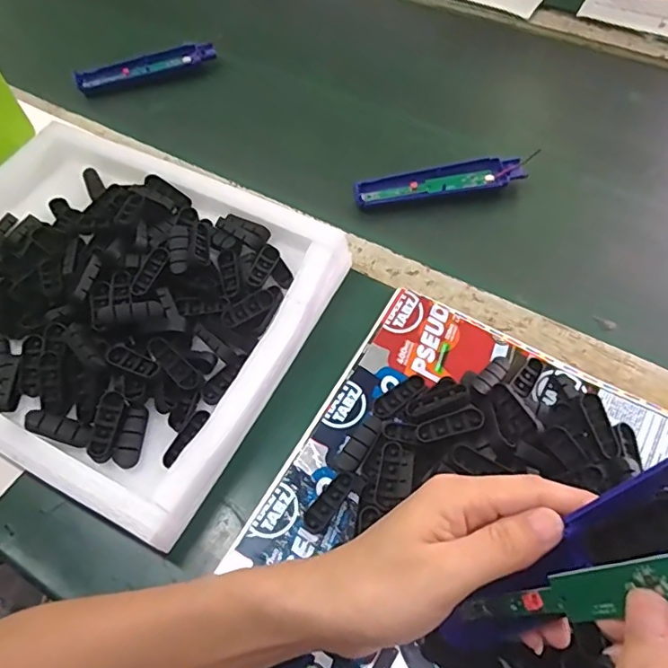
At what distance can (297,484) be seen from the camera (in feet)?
1.306

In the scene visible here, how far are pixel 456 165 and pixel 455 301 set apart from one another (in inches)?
6.35

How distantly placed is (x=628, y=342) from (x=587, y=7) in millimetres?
503

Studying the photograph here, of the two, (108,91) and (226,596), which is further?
(108,91)

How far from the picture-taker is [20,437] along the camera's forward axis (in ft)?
1.279

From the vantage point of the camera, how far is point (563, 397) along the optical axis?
1.344ft

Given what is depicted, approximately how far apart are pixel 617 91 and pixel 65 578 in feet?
2.444

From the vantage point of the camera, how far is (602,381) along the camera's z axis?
433 millimetres

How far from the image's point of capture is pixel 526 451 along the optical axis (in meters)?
0.371

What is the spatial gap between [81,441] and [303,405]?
0.169 meters

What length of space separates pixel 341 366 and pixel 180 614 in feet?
0.760

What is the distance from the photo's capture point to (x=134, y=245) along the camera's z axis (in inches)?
18.30

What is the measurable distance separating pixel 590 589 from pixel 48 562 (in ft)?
1.174

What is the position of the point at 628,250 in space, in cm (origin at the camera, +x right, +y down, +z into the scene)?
(28.5, -8.1, 51.8)

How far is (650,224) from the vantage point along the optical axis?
52.8cm

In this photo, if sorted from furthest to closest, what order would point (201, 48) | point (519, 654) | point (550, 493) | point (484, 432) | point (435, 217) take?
1. point (201, 48)
2. point (435, 217)
3. point (484, 432)
4. point (519, 654)
5. point (550, 493)

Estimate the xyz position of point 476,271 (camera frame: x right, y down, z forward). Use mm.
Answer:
(142, -62, 535)

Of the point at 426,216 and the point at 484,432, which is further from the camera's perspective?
the point at 426,216

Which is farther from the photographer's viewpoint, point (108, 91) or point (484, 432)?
point (108, 91)

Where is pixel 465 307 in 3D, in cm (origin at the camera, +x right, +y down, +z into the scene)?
(11.8, -2.4, 48.1)

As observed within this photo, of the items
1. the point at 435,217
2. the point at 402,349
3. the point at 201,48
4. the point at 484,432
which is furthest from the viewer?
the point at 201,48

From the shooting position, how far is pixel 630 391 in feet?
1.421

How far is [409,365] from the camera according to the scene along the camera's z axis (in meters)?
0.438
